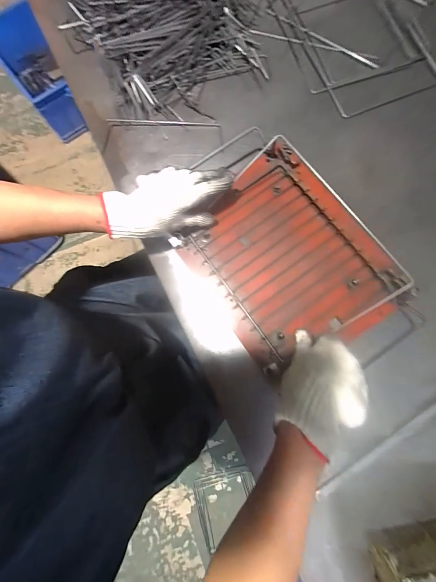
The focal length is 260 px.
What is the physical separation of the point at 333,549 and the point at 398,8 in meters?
0.86

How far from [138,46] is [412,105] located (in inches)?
18.52

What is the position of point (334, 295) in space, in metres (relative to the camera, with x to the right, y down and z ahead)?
(0.166, 0.006, 0.370)

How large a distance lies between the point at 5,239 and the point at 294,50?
55.1 cm

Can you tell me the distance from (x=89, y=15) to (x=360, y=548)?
35.19 inches

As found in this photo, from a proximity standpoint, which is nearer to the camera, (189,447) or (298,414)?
(298,414)

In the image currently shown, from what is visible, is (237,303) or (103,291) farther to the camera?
(103,291)

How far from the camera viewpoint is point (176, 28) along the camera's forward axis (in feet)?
1.47

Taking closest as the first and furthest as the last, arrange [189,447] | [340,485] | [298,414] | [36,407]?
[36,407] < [298,414] < [340,485] < [189,447]

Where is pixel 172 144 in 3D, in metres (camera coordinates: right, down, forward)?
(-0.077, -0.250, 0.442)

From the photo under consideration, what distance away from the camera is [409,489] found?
32.7 cm

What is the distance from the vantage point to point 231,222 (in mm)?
399

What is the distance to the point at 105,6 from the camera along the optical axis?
17.45 inches

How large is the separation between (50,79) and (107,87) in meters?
1.32

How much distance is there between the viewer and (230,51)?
0.45 meters

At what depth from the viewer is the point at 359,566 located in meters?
0.31

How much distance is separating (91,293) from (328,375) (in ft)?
1.30

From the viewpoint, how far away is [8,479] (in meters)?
0.15

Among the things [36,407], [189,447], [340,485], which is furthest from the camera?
[189,447]

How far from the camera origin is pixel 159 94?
1.466 ft

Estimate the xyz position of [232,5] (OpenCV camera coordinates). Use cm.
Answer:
(2.6, -51.2, 46.5)

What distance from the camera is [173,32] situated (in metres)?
0.45
